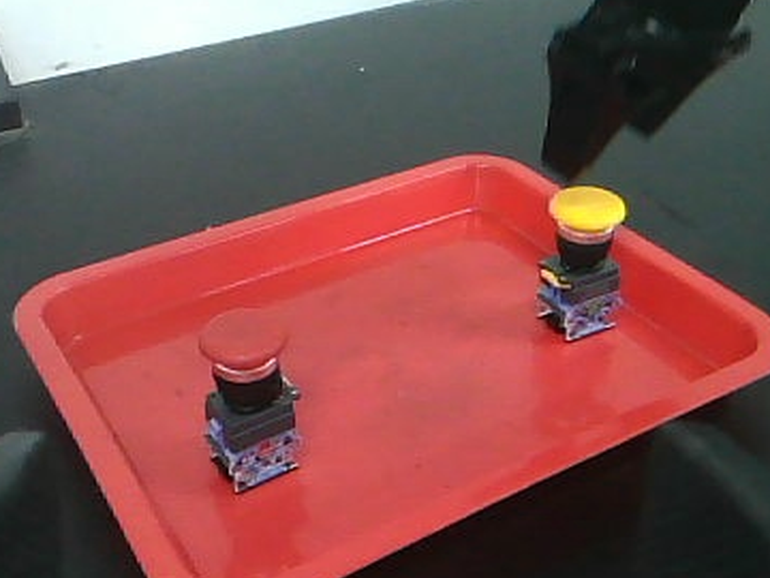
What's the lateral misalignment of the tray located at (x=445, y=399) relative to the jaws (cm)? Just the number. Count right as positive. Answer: 4.9
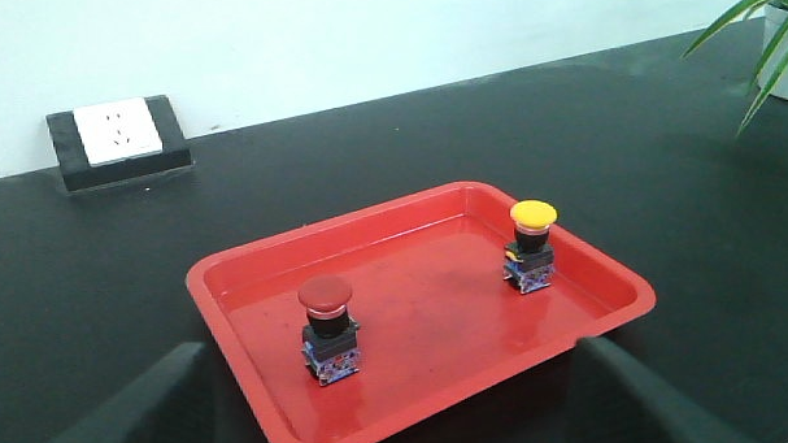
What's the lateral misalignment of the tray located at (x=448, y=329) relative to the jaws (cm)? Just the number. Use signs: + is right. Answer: 4.9
